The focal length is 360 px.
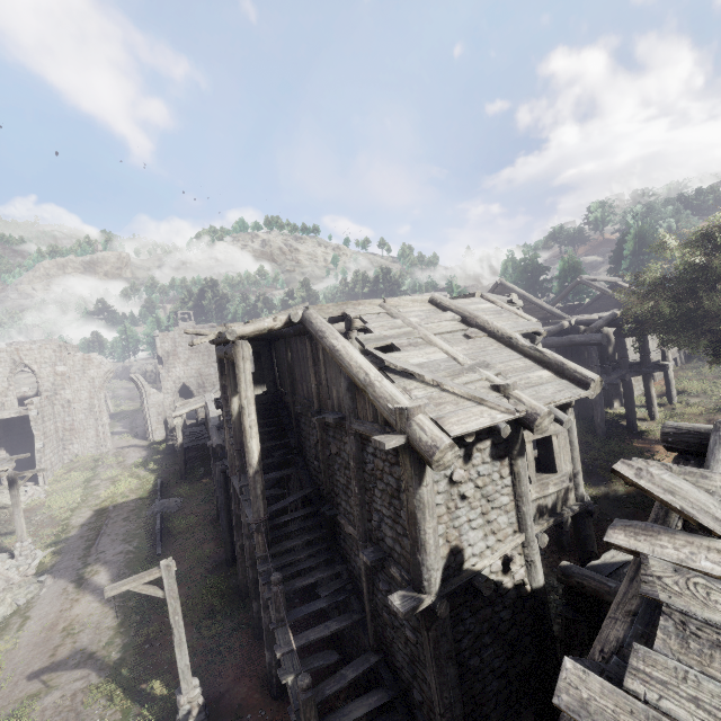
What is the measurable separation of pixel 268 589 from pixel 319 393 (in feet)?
17.7

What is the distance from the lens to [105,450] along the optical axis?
33.8m

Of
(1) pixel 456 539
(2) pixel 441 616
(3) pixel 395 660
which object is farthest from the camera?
(3) pixel 395 660

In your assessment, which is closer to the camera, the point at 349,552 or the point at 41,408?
the point at 349,552

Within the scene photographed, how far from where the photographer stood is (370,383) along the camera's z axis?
303 inches

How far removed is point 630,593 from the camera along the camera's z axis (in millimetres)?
4020

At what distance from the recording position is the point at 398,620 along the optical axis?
7719 millimetres

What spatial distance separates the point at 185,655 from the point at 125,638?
5.71 meters

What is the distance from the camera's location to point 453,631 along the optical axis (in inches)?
265

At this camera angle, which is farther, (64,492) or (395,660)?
(64,492)

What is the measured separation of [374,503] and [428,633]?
2564 millimetres

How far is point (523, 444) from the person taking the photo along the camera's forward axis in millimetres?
7766

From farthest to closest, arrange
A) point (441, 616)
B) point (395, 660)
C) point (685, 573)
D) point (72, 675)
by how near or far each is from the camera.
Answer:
point (72, 675), point (395, 660), point (441, 616), point (685, 573)

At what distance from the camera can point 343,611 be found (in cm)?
1087

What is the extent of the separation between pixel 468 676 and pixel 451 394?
533 cm

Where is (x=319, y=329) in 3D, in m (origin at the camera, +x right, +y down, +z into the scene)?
(-1.13, -0.85, 9.94)

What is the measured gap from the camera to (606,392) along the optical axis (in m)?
21.2

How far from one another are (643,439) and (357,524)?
16.4 metres

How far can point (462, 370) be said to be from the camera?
8.43m

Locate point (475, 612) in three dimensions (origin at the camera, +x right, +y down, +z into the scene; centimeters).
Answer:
(225, 491, 703)

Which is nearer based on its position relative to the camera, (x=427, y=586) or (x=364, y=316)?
(x=427, y=586)

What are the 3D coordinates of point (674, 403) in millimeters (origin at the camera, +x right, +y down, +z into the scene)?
(17760, 2455, 20406)

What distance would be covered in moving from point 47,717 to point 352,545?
34.3 ft
